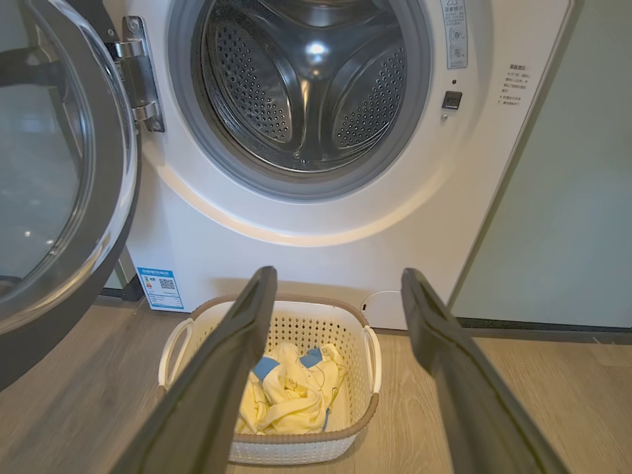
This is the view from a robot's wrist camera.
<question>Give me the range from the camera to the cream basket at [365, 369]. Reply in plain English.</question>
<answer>About 48.5 cm.</answer>
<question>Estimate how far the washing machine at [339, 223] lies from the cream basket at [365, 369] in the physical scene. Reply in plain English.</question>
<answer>My estimate is 23.0 cm.</answer>
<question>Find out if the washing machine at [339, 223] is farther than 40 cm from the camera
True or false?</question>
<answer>true</answer>
